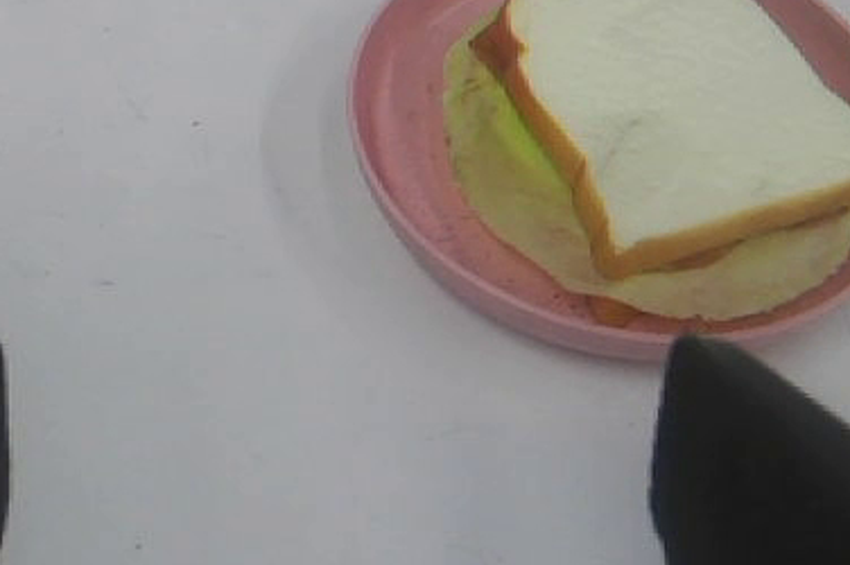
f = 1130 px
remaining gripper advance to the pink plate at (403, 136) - 0.32 metres
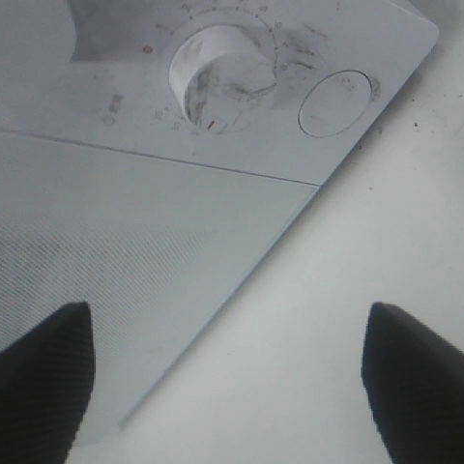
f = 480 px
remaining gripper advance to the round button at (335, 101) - 0.12 metres
